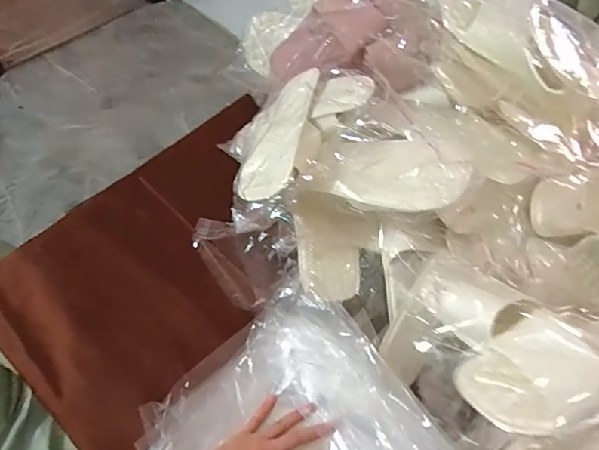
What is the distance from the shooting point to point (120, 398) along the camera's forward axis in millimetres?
638

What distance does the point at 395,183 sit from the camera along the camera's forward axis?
557 mm

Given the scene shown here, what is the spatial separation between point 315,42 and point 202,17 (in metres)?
1.622

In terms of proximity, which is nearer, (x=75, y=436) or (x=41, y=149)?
(x=75, y=436)

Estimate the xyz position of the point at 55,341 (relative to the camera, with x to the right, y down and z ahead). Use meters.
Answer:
(-0.339, 0.162, 0.623)

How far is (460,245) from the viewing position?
60.9 centimetres

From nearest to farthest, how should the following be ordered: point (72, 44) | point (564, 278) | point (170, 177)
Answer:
point (564, 278) → point (170, 177) → point (72, 44)

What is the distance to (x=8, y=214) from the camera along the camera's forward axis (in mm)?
1550

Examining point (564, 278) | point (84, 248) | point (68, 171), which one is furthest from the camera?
point (68, 171)

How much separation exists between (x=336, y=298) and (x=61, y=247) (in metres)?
0.435

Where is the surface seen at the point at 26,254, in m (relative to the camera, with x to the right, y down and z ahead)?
(-0.413, 0.045, 0.677)

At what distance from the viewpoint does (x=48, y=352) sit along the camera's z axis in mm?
609

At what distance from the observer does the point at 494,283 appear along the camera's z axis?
20.76 inches

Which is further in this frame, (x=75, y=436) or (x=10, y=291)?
(x=10, y=291)

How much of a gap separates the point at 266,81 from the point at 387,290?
41.2cm

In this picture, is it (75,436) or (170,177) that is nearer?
(75,436)

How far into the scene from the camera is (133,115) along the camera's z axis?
5.993 feet

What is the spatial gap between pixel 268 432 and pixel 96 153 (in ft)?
4.913

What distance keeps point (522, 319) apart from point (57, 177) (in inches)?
66.09

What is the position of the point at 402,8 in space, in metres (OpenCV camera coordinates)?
(0.152, -0.318, 0.660)

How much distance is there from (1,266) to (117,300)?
171mm

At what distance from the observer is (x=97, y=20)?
2146mm

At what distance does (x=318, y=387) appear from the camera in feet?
1.869
